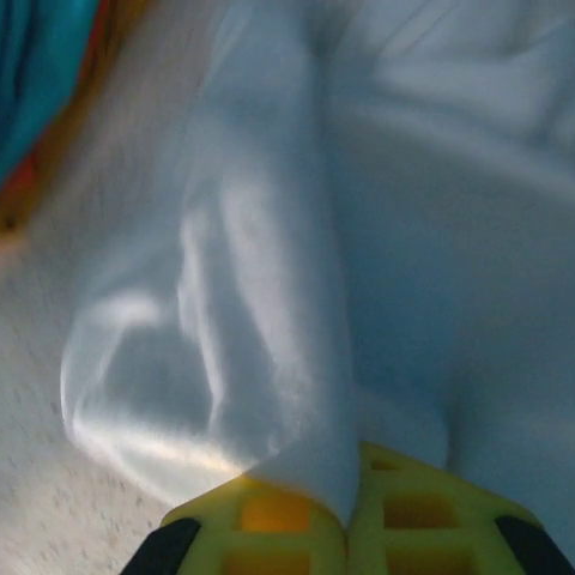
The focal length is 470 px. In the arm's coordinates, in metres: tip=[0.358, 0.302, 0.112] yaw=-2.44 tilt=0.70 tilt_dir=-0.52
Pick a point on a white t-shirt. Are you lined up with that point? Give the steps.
White t-shirt: pixel (435, 298)
Where the gripper would land if it went straight down: (413, 426)
Offset right in the picture ≈ 0.009 m
Offset up in the picture ≈ 0.050 m
Picture right, in the arm's axes = (cos(yaw), sin(yaw)) = (cos(-2.44), sin(-2.44)) = (-0.764, -0.645)
Picture up, in the arm's axes = (-sin(yaw), cos(yaw)) = (0.645, -0.764)
Move = offset right * picture right + offset up * picture up = 0.009 * (-0.764, -0.645) + 0.050 * (0.645, -0.764) = (0.025, -0.044) m
New position = tip + move = (0.358, 0.302) + (0.025, -0.044) = (0.383, 0.258) m
Distance to move = sqrt(0.025^2 + (-0.044)^2) = 0.051 m
Lined up (within 0.02 m)? 0.051 >= 0.02, so no
